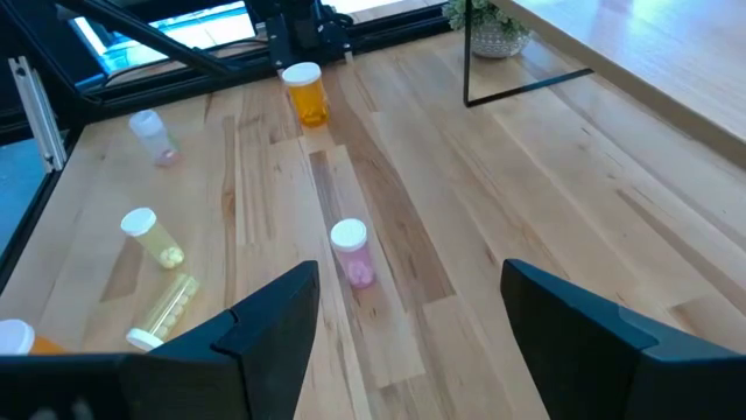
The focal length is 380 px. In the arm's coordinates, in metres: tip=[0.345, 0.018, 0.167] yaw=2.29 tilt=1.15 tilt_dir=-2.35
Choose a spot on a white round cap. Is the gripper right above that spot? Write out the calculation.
White round cap: at (347, 235)
Spot straight below the gripper: below the image
Gap right in the image: about -0.052 m
Gap up in the image: about 0.117 m
Image right, in the arm's axes = (cos(yaw), sin(yaw)) = (cos(2.29), sin(2.29)) = (-0.659, 0.752)
Image up, in the arm's axes = (-sin(yaw), cos(yaw)) = (-0.752, -0.659)
Move = gap right * image right + gap up * image up = -0.052 * (-0.659, 0.752) + 0.117 * (-0.752, -0.659) = (-0.054, -0.116) m
Goal = tip + move = (0.345, 0.018) + (-0.054, -0.116) = (0.291, -0.098) m
Distance to move = sqrt((-0.054)^2 + (-0.116)^2) = 0.128 m
Lined up (within 0.02 m)? 0.128 >= 0.02, so no
